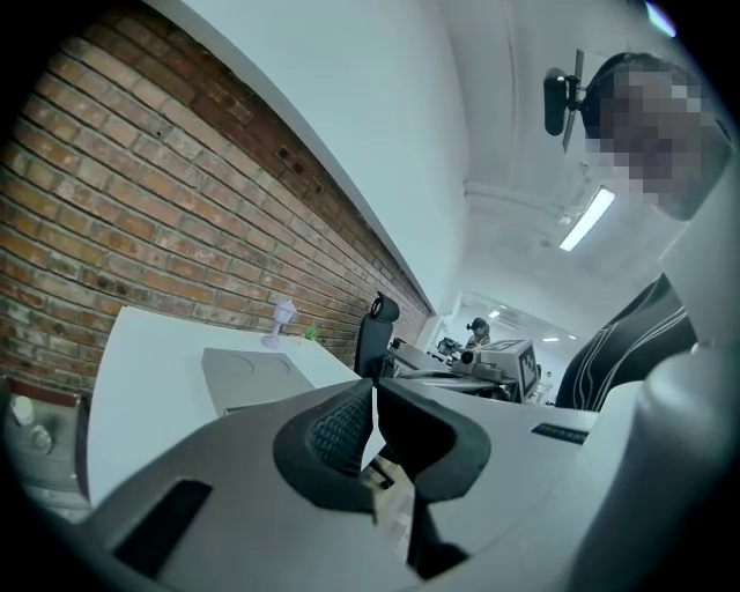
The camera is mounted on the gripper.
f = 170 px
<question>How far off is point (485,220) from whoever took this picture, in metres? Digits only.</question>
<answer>2.433</answer>
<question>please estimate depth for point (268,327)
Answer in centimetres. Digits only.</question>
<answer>65.5</answer>
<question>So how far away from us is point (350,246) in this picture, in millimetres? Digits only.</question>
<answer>881</answer>
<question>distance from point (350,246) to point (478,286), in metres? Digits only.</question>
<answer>3.081</answer>
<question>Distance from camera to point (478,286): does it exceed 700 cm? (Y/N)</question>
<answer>N</answer>
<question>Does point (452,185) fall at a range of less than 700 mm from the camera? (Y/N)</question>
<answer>N</answer>
